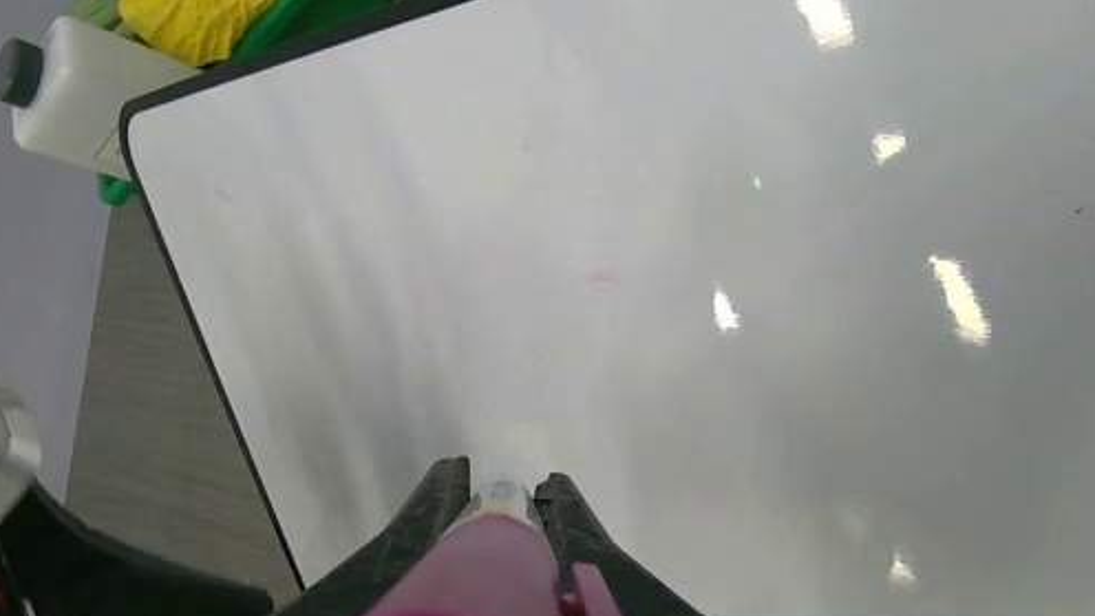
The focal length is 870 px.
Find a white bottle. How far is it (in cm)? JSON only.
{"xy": [65, 87], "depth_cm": 46.3}
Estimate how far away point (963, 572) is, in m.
0.190
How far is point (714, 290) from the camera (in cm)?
20.1
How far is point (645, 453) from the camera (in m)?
0.239
